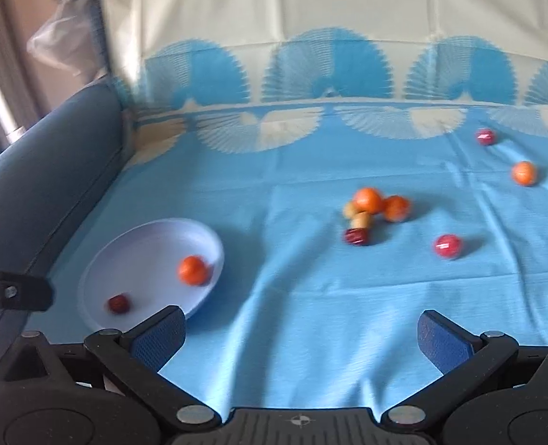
Input: In this picture, how far from the camera is the surface at column 209, row 238? Round it.
Output: 0.45 m
Input: I'd like the distance from the camera to the surface at column 63, row 339. Round it.
Output: 0.37 m
Input: Estimate how far from the lens the surface at column 496, row 200 is. Round it.
Output: 0.44 m
